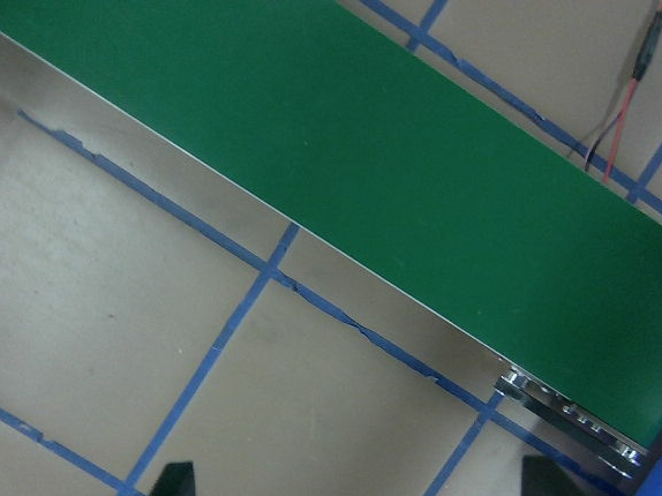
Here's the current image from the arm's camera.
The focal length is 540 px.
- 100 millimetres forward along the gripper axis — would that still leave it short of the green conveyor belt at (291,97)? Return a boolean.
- True
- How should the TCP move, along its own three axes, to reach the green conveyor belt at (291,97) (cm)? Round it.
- 3 centimetres to the left, then 16 centimetres up, then 25 centimetres forward
